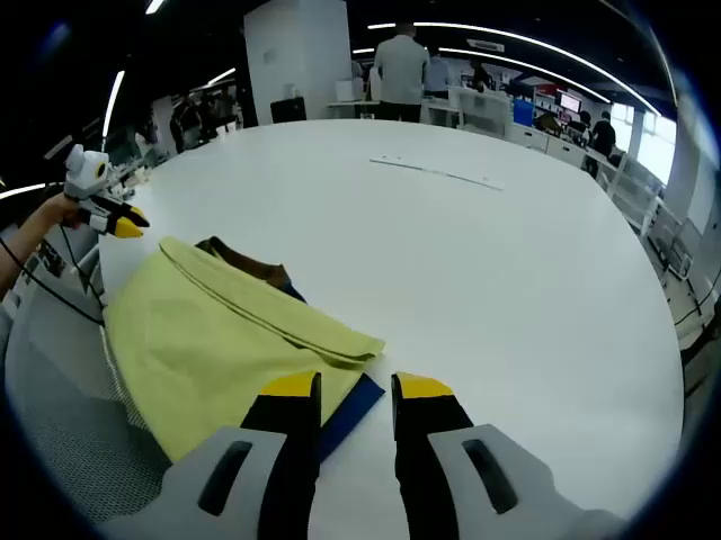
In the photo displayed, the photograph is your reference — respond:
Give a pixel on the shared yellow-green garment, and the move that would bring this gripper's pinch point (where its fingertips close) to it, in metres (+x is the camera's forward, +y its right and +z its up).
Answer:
(213, 339), offset (0.049, -0.138, -0.005)

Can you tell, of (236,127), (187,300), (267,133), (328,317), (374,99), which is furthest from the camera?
(374,99)

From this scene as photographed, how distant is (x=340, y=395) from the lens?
0.14m

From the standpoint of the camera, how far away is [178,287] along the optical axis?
0.23 m

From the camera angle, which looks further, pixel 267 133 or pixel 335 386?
pixel 267 133

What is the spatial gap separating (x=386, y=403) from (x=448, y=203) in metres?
0.30

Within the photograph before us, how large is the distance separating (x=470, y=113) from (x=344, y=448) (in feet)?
6.74

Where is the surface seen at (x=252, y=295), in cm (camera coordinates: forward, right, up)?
(21.2, -10.0, -2.4)

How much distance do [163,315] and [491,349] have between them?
12.84 inches

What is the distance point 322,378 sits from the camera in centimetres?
15.1

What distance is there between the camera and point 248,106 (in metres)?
2.67

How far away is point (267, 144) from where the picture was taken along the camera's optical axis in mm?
759

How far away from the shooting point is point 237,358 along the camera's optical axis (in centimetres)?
16.3

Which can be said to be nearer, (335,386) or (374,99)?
(335,386)

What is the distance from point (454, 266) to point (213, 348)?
0.25 metres

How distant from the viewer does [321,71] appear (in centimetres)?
218.0

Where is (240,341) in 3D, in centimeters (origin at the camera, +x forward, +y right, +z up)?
(17.5, -9.7, -5.9)

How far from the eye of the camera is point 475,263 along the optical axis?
23.9 centimetres
